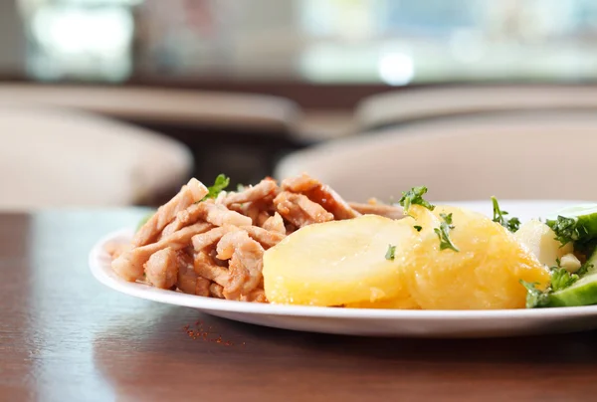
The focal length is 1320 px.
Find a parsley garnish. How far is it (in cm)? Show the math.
Location: (415, 198)
Edges: (400, 198), (434, 206)
Span in pixels = √((434 − 400)² + (206 − 198)²) = 35 px
Real span ≈ 1.4 cm
Distance = focal length × real span / span in pixels = 1320 × 1.4 / 35 = 52.8 cm
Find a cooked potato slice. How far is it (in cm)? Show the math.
Location: (338, 263)
Edges: (265, 279), (412, 235)
Span in pixels = √((412 − 265)² + (279 − 235)²) = 153 px
Real span ≈ 6.0 cm
Distance = focal length × real span / span in pixels = 1320 × 6.0 / 153 = 51.8 cm
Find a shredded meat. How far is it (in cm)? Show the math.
Location: (228, 236)
Edges: (112, 268), (401, 208)
Span in pixels = √((401 − 112)² + (268 − 208)²) = 295 px
Real span ≈ 12.7 cm
Distance = focal length × real span / span in pixels = 1320 × 12.7 / 295 = 56.8 cm
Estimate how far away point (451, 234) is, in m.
0.513
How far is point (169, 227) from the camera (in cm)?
57.5
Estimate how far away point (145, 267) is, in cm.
56.0
